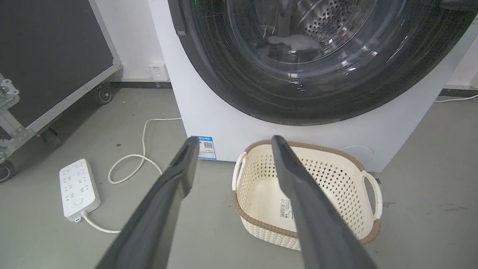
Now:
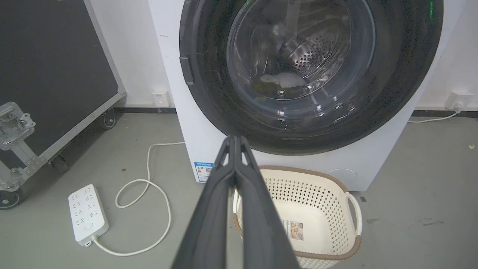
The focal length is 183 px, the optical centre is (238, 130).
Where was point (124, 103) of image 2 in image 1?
[121, 77]
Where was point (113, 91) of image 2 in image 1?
[108, 63]
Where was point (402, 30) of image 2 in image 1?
out of view
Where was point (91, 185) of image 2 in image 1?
[83, 160]
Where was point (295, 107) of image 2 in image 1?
[311, 69]
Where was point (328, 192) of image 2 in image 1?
[341, 171]
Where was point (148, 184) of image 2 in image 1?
[143, 160]
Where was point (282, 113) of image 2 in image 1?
[295, 75]
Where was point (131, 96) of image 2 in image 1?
[128, 70]
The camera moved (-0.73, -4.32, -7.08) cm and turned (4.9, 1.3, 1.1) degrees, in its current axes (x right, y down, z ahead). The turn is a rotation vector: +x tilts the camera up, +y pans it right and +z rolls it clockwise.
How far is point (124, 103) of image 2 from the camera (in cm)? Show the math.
In image 1: (121, 77)
Lens distortion: small
With the camera's turn undone = (121, 77) rotated by (-4.9, -1.3, -1.1) degrees = (117, 95)
Parallax in y = 95 - 103 = -8 px, too small to triangulate
Depth by eye ≈ 122.4 cm
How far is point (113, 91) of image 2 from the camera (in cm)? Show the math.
In image 1: (108, 63)
Lens distortion: small
With the camera's turn undone = (108, 63) rotated by (-4.9, -1.3, -1.1) degrees = (104, 82)
Parallax in x = 104 - 113 = -9 px, too small to triangulate
Depth by eye ≈ 107.0 cm
